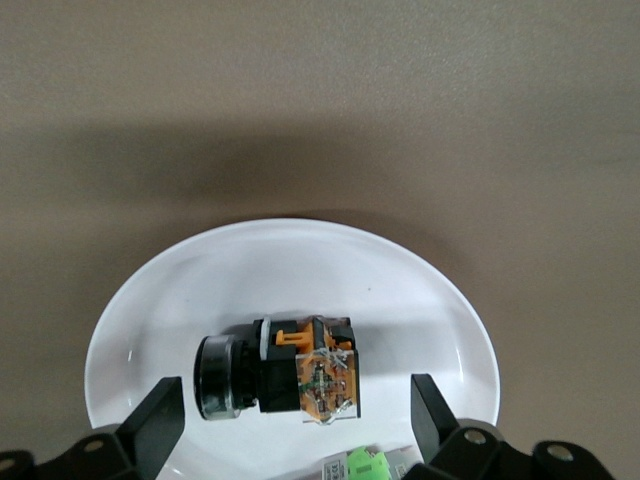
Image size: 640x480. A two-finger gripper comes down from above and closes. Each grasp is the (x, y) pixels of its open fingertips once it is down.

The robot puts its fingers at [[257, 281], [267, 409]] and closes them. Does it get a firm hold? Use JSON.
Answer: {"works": true}

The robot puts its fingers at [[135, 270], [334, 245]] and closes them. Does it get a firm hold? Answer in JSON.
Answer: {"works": false, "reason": "misses"}

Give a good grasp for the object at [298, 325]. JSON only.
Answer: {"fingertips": [[191, 359], [375, 345]]}

